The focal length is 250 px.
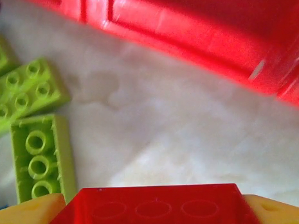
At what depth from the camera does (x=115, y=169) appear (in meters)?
0.177

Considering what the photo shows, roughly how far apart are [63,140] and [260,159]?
0.132 meters

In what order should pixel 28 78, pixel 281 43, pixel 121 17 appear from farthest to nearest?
pixel 28 78 > pixel 121 17 > pixel 281 43

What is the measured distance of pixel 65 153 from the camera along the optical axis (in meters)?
0.166

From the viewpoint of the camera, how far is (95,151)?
17.9cm

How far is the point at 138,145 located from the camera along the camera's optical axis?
0.580 ft

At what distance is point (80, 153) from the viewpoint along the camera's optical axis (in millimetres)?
180

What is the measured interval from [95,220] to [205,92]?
12.1cm

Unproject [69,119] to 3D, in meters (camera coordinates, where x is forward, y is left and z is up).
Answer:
(0.183, 0.058, -0.006)

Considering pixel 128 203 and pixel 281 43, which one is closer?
pixel 128 203

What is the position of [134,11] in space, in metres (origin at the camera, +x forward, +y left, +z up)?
(0.142, 0.008, 0.057)

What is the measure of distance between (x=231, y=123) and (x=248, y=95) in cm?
2.2

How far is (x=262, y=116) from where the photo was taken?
0.171 meters

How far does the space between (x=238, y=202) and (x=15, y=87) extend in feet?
0.492

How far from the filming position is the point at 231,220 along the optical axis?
83 mm

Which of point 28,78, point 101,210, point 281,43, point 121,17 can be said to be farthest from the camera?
point 28,78

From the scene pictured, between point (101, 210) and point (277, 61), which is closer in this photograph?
point (101, 210)

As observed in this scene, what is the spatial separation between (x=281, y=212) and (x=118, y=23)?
4.92 inches

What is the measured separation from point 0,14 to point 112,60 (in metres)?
0.098

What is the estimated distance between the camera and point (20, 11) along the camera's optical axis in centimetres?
19.3

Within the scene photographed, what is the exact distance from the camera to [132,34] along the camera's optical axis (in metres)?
0.151

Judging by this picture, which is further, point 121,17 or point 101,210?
point 121,17

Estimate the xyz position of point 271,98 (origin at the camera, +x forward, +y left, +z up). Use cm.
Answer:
(17.2, -8.3, 1.0)
